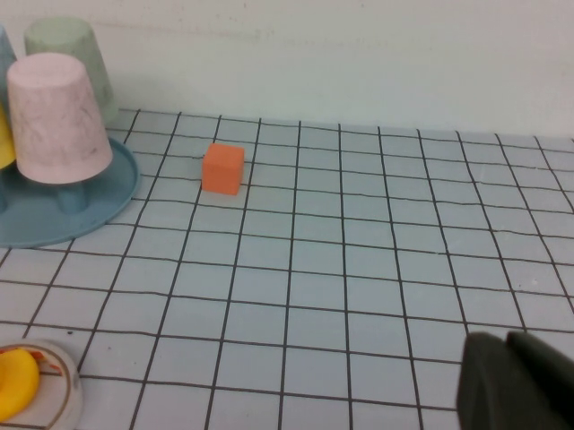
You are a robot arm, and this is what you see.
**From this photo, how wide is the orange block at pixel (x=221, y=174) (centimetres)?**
4 cm.

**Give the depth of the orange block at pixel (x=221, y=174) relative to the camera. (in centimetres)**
51 cm.

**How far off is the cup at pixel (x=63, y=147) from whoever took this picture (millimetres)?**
410 mm.

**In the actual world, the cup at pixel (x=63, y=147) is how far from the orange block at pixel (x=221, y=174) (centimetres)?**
15 cm.

